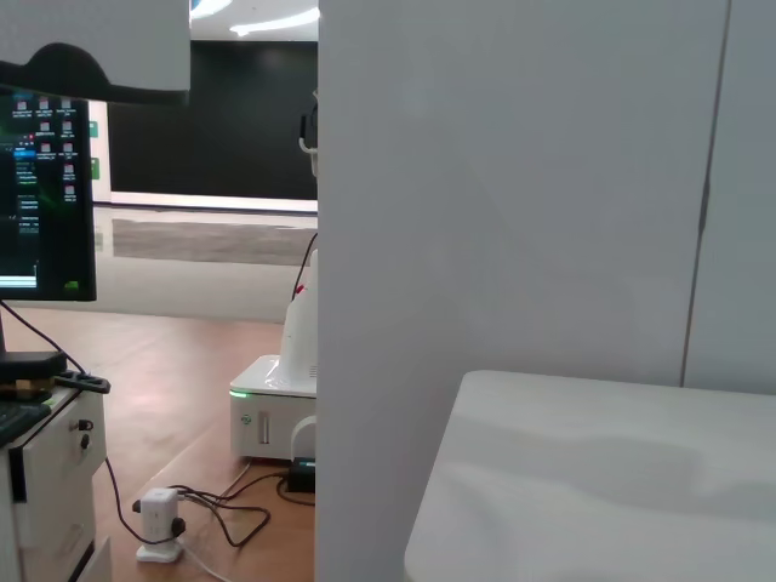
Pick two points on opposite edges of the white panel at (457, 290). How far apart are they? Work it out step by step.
True size ≈ 38.3 cm
Endpoints: (321, 290), (690, 291)
Size in the image = sqrt((690 - 321)^2 + (291 - 290)^2) = 369 px
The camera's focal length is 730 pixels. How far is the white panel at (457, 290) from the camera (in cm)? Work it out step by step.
Distance from the camera = focal length * true size / size in the image = 730 * 38.3 / 369 = 75.8 cm
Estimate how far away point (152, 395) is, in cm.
293.4
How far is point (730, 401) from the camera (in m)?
0.722
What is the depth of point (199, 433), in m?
2.580
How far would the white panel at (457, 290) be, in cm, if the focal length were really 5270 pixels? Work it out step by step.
Distance from the camera = focal length * true size / size in the image = 5270 * 38.3 / 369 = 547.0 cm
